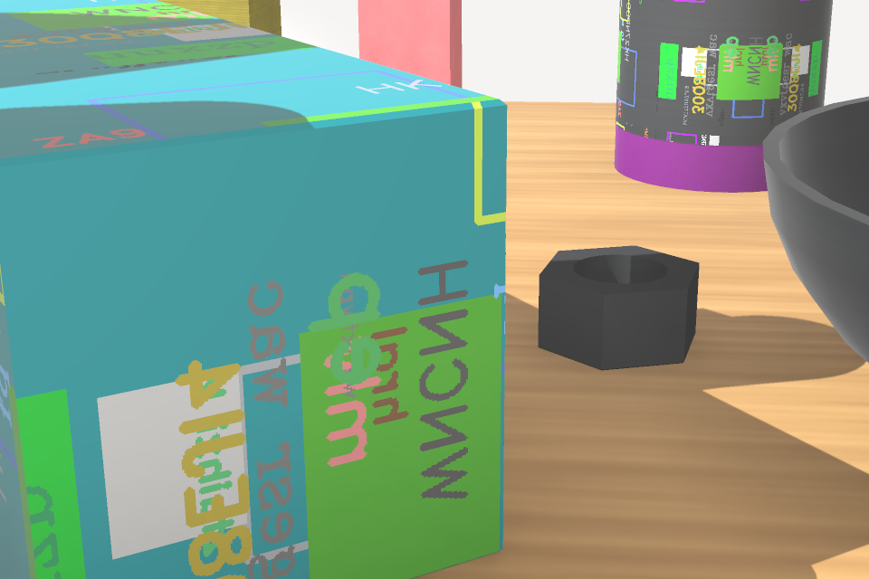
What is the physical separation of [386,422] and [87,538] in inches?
1.76

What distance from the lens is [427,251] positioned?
18.9 cm

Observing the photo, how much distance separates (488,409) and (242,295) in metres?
0.046

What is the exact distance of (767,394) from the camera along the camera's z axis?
27.2 cm

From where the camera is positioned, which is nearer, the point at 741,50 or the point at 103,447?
the point at 103,447

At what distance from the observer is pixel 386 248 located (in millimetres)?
186

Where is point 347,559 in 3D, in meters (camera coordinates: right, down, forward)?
(-0.013, 0.040, 0.197)

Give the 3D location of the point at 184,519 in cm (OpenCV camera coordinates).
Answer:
(-3.4, 3.1, 18.1)

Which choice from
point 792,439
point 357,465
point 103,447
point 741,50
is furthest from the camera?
point 741,50

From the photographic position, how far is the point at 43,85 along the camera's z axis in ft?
0.665

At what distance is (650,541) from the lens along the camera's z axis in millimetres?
216

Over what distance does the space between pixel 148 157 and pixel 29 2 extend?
0.160 meters

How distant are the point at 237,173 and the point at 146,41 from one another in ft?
0.279

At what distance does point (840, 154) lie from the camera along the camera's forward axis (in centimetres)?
29.1

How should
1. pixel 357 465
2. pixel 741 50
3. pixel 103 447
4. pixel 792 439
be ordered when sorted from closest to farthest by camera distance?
pixel 103 447 < pixel 357 465 < pixel 792 439 < pixel 741 50

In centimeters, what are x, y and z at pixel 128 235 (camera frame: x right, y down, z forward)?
(-3.8, -0.7, 16.6)

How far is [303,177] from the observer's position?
17.6cm

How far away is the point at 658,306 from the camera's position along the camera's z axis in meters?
0.282

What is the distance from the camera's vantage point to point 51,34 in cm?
25.5

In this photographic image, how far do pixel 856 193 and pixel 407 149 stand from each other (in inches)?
5.72

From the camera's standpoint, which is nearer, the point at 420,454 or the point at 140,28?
the point at 420,454

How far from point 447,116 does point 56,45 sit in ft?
0.301

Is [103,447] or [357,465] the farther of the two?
[357,465]
